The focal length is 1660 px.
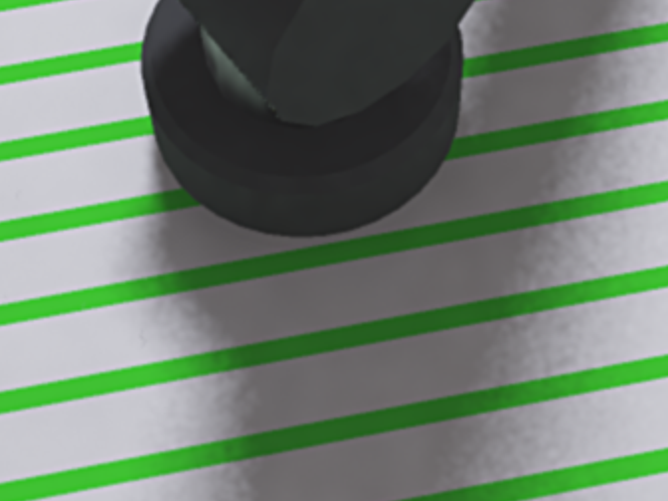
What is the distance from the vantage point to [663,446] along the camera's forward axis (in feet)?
1.609

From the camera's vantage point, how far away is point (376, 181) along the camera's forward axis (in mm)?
501

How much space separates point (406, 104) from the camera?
50.6 centimetres

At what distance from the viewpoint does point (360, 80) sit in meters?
0.465

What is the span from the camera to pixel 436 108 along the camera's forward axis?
506mm

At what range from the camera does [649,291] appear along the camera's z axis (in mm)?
514
